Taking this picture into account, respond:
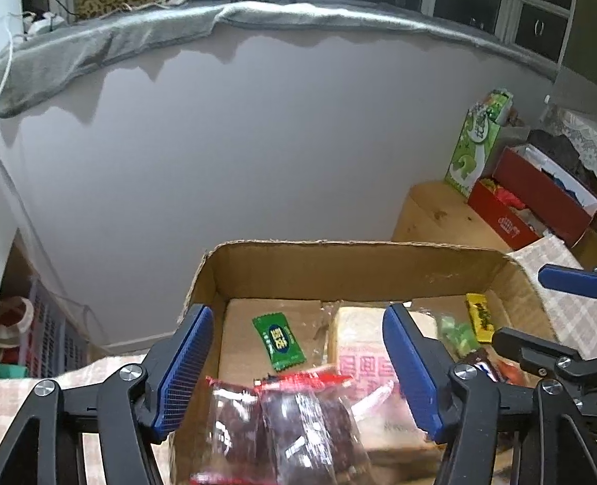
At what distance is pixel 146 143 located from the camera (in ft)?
1.597

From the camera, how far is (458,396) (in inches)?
2.80

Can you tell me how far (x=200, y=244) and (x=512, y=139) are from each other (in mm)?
858

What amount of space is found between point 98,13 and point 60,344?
0.981 meters

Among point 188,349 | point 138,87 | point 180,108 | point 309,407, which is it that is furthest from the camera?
point 180,108

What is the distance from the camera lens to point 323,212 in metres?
0.768

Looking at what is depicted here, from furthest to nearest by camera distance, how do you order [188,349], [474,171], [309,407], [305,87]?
1. [474,171]
2. [305,87]
3. [309,407]
4. [188,349]

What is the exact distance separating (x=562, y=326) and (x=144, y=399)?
38.1cm

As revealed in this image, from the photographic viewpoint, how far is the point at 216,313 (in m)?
0.233

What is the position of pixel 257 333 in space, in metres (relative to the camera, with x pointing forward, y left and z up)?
(0.238, 0.032, -0.071)

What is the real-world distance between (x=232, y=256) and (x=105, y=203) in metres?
0.446

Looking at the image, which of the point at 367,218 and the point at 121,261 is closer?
the point at 121,261

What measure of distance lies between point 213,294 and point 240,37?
41.3 centimetres

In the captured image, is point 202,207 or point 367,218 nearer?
point 202,207

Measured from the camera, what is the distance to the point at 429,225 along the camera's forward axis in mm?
791

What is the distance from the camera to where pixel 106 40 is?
1.098 feet

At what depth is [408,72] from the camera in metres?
0.574

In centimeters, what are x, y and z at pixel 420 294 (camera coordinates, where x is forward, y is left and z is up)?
(26.4, -10.7, -4.6)

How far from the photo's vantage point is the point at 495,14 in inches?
50.47

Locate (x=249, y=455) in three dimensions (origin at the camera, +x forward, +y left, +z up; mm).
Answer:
(147, 27, -119)

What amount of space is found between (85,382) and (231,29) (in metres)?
0.499

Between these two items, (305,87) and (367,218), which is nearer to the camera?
(305,87)

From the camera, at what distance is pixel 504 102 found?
0.650 m
